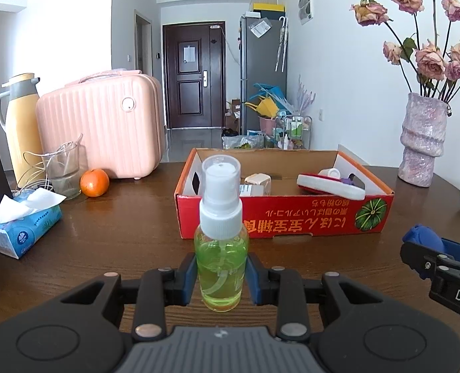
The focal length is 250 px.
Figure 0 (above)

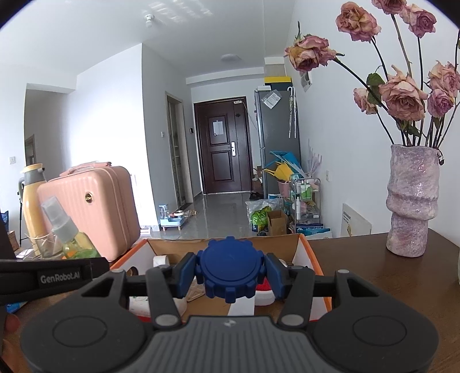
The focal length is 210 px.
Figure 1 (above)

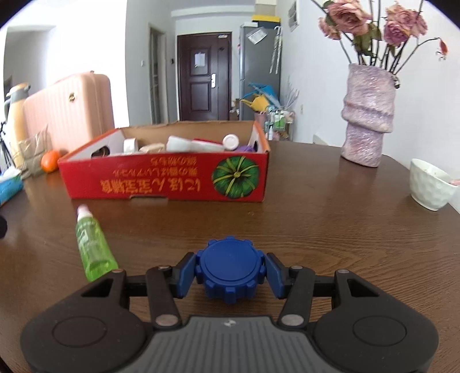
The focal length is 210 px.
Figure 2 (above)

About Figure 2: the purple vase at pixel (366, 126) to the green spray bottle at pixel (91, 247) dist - 529mm
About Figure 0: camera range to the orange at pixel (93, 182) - 450mm
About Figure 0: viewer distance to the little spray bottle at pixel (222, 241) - 121mm
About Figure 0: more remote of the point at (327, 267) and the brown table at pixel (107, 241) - the brown table at pixel (107, 241)
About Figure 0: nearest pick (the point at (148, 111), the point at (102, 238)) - the point at (102, 238)
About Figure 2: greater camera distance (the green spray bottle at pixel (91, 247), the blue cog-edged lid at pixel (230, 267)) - the green spray bottle
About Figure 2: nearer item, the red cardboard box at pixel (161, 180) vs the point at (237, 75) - the red cardboard box at pixel (161, 180)
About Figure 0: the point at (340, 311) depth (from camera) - 65mm
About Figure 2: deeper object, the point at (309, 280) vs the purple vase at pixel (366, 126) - the purple vase at pixel (366, 126)
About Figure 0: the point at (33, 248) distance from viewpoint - 303mm
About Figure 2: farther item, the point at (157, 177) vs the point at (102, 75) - the point at (102, 75)
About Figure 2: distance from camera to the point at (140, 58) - 2378mm
